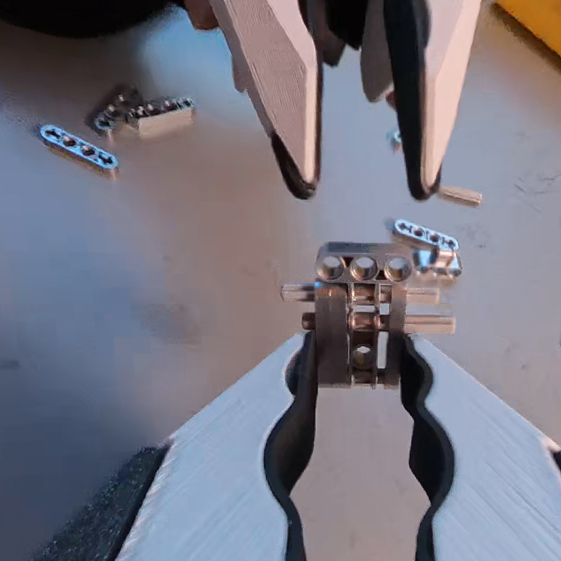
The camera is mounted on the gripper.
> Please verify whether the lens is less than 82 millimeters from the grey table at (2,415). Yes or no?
no
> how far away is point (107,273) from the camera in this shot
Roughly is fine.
9 inches
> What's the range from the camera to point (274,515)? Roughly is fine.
3 inches
